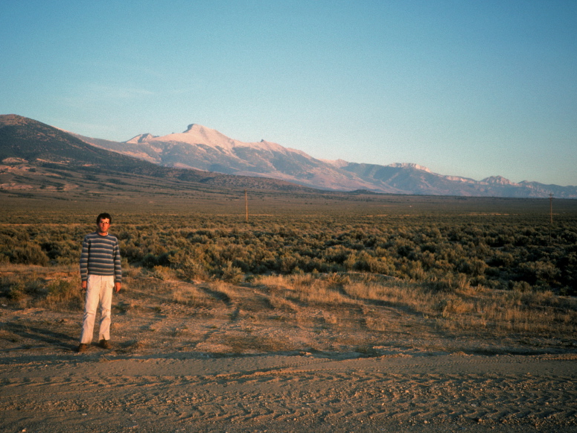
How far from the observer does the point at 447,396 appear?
4.38m

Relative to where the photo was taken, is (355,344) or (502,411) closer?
(502,411)

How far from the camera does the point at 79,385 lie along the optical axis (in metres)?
4.37

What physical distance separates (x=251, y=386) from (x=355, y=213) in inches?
2627

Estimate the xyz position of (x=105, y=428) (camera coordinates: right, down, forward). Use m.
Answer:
(-1.72, 1.99, 3.48)

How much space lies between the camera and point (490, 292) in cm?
1097

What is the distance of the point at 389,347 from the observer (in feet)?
21.2

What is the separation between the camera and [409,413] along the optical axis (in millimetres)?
3956

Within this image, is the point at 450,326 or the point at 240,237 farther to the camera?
the point at 240,237

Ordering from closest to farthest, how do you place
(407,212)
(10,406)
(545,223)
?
1. (10,406)
2. (545,223)
3. (407,212)

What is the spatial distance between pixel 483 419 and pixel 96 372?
14.9 feet

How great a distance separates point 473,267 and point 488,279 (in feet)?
4.25

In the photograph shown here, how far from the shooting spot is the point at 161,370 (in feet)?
16.5

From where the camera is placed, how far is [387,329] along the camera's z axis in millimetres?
7639

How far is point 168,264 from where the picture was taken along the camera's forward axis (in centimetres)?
1576

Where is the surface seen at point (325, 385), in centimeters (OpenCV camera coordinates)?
(45, 207, 465)

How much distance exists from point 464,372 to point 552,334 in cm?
340

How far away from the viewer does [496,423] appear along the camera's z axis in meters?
3.80

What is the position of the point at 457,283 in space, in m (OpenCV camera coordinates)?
(4.97, 1.98, 11.31)

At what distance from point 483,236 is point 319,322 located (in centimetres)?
2385

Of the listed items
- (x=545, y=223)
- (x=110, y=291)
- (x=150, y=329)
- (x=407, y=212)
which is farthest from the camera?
(x=407, y=212)

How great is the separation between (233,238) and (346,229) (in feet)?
42.5

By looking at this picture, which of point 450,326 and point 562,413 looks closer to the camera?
point 562,413
